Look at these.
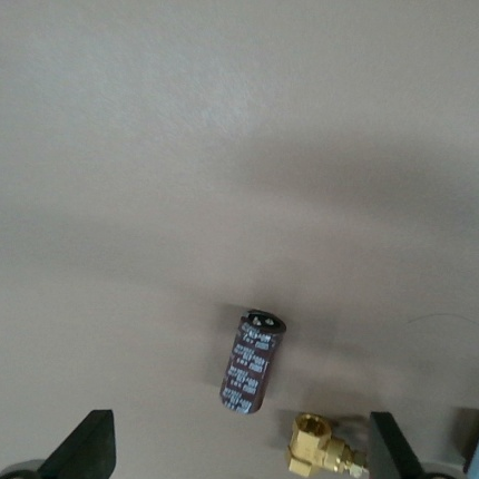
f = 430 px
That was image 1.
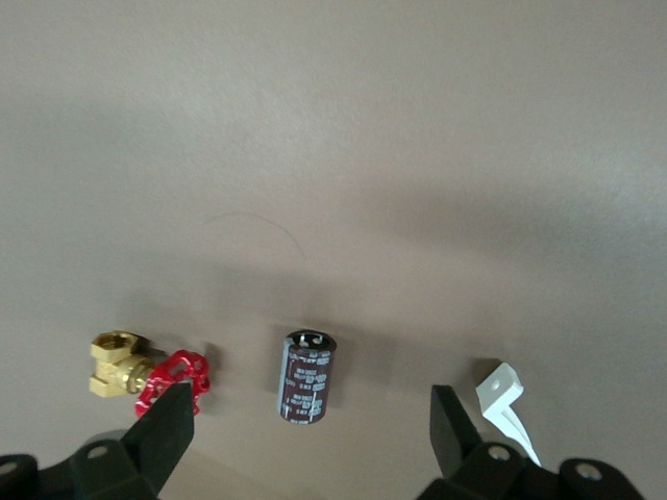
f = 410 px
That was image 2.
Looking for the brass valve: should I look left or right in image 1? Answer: right
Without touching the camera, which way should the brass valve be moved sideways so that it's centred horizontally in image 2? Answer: right
